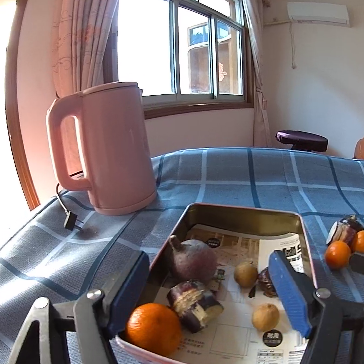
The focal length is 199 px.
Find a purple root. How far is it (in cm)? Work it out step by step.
Pixel: (193, 261)
Opposite edges: (171, 257), (216, 263)
Apparent size = sqrt((216 - 171)^2 + (263 - 257)^2) = 45 px
True size: about 4.4 cm
Depth = focal length * true size / apparent size = 199 * 4.4 / 45 = 19.5 cm
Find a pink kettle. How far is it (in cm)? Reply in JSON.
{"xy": [107, 148], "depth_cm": 28.9}
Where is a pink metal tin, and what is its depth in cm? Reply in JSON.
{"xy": [243, 212], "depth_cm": 25.7}
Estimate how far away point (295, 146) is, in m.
1.941
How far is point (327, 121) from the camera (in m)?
2.018
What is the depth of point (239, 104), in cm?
193.0
